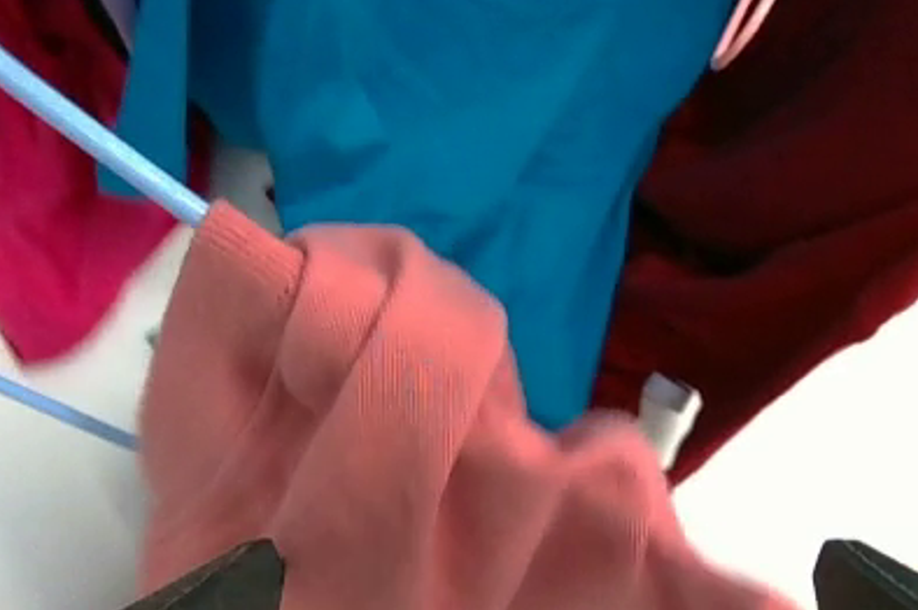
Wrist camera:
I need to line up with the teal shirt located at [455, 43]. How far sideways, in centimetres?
4.5 centimetres to the left.
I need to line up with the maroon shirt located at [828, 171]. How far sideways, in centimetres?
13.0 centimetres to the right.
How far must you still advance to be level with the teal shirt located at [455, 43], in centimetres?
35.8 centimetres.
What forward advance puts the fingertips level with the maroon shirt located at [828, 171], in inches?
11.3 inches.
